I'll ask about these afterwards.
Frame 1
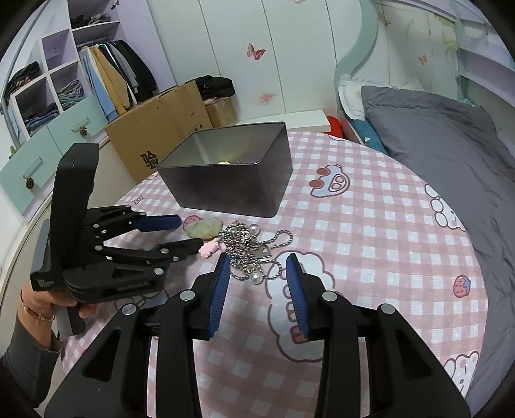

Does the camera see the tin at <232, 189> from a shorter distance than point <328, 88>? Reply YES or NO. YES
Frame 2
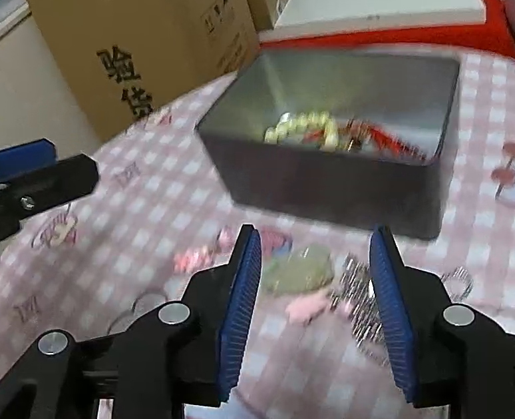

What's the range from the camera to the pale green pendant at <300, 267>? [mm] 237
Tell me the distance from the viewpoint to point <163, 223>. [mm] 291
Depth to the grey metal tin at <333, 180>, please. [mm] 211
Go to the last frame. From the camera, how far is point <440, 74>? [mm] 226
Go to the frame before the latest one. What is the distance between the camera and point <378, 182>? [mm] 207
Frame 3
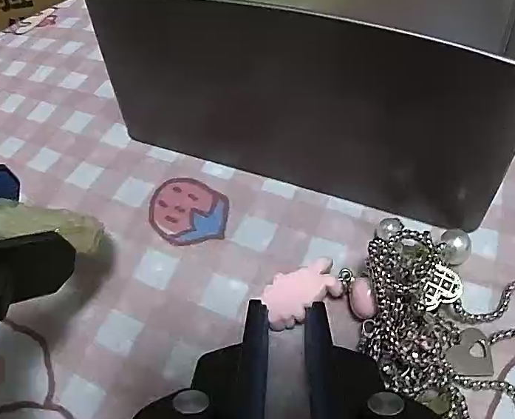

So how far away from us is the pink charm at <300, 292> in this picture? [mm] 129
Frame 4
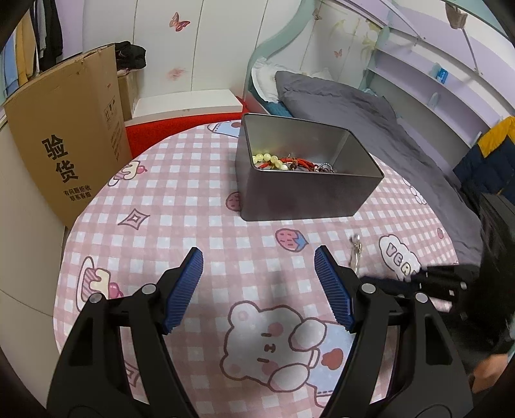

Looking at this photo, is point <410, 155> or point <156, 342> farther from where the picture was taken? point <410, 155>
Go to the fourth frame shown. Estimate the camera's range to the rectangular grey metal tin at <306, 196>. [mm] 177
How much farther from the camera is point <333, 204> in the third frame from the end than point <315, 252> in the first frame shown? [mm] 62
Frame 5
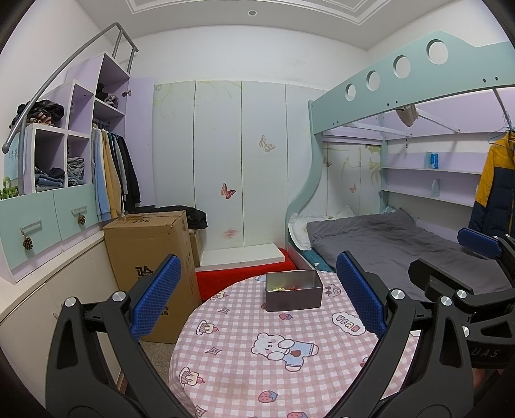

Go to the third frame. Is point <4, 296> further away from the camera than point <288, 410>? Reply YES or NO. NO
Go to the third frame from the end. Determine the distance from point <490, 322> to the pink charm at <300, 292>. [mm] 59
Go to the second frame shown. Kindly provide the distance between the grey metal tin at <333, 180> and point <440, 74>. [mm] 100
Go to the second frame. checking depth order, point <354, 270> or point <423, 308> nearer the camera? point <423, 308>
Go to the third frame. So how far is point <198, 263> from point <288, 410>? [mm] 54
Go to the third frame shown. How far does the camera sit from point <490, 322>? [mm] 121
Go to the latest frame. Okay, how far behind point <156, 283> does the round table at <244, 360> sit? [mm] 202
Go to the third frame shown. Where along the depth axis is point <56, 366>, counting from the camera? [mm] 122
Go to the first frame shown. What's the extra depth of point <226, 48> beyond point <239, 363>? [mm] 874
